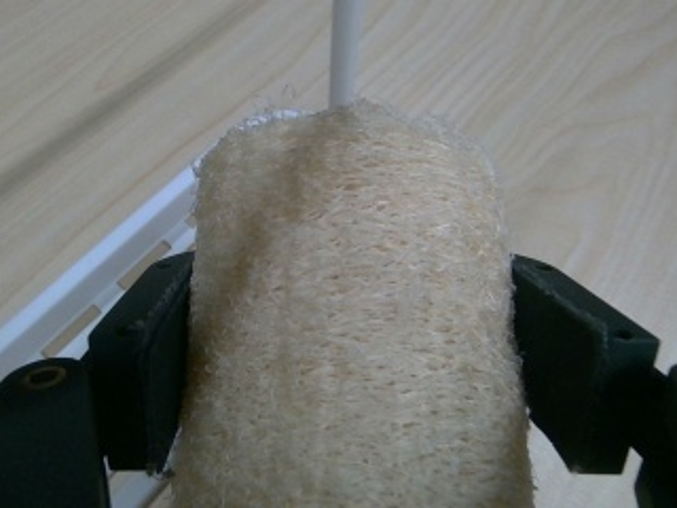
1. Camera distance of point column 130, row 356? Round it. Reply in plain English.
Point column 130, row 356 sits about 6cm away.
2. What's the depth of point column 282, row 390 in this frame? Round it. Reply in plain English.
Point column 282, row 390 sits about 6cm away.
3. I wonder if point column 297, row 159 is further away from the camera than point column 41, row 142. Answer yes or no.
no
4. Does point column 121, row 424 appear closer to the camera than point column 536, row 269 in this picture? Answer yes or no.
yes
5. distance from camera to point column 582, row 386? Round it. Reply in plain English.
Point column 582, row 386 sits about 7cm away.
